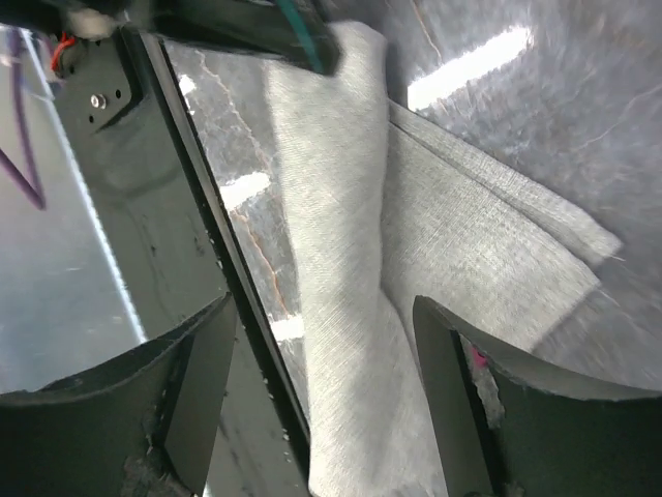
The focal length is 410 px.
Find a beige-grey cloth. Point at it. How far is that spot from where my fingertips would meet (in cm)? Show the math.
Where the fingertips would meet: pixel (323, 306), depth ≈ 14.9 cm
Beige-grey cloth: pixel (400, 212), depth ≈ 21.4 cm
Forward = object depth - fingertip depth = 21.4 - 14.9 = 6.5 cm
Right of the fingertips ≈ 4.0 cm
Down from the fingertips ≈ -4.0 cm
Total distance = √(forward² + right² + down²) = √(6.5² + 4.0² + (-4.0)²) = 8.6 cm
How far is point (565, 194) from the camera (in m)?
0.174
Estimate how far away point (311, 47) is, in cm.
17.5
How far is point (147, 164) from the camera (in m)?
0.303
